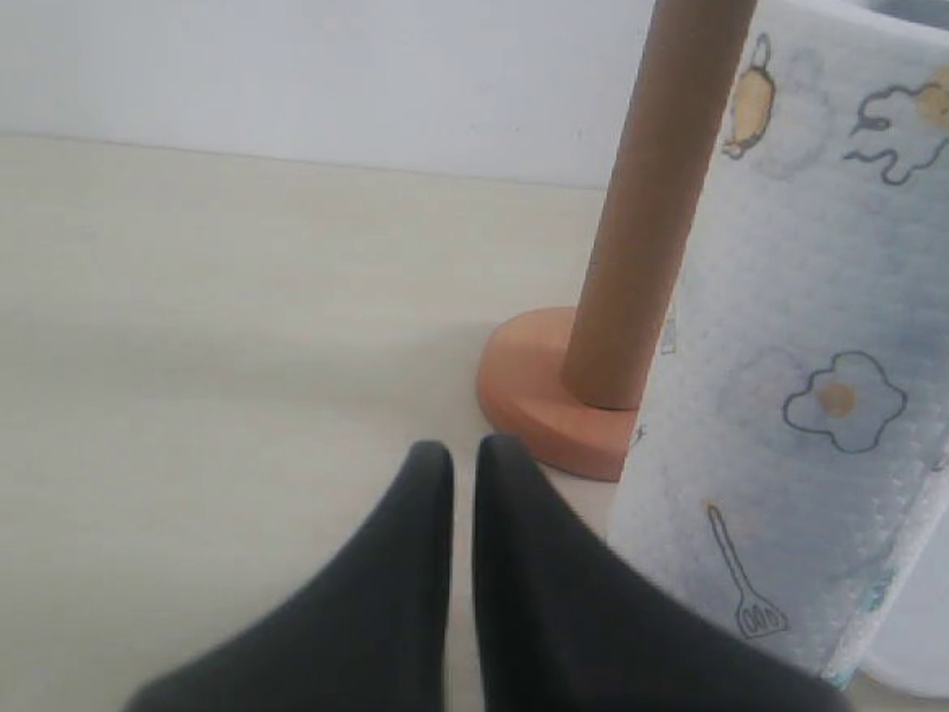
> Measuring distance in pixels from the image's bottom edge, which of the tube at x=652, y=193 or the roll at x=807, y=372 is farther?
the tube
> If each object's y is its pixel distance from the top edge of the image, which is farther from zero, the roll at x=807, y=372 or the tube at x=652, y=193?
the roll
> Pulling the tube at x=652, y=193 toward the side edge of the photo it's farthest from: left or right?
left
